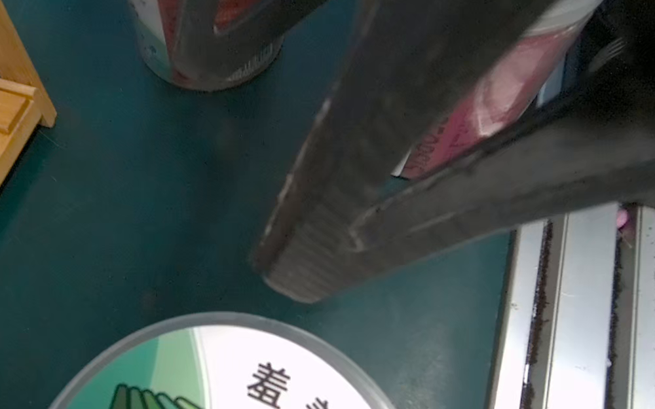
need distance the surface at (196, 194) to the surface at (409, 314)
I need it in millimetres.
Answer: 107
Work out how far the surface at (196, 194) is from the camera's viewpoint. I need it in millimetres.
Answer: 203
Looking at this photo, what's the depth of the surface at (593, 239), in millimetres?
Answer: 226
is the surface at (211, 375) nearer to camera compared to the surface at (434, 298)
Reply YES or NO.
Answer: YES.
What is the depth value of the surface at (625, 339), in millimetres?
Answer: 204
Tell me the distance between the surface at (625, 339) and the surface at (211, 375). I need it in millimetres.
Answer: 190
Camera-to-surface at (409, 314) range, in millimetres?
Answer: 193
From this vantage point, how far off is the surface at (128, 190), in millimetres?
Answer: 198
